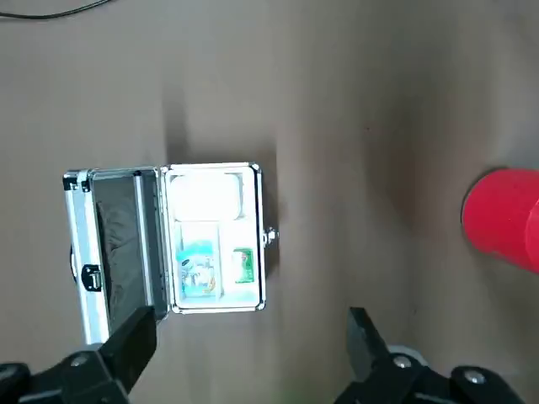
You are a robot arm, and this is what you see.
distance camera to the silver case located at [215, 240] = 56.3 centimeters.
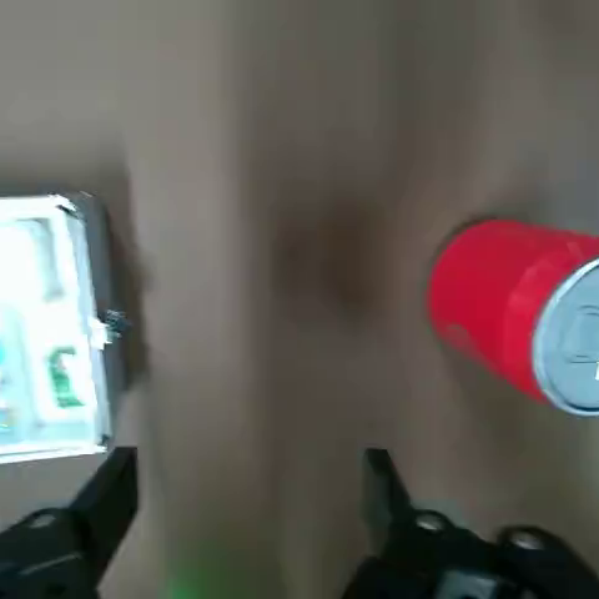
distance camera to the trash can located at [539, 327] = 44.9 centimeters.
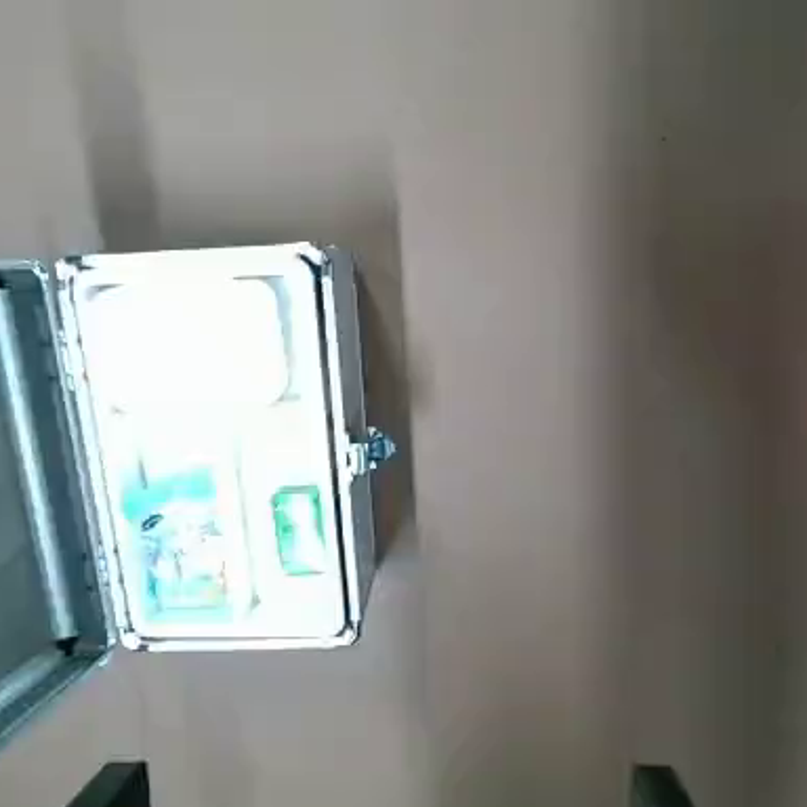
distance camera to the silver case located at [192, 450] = 52.3 centimeters.
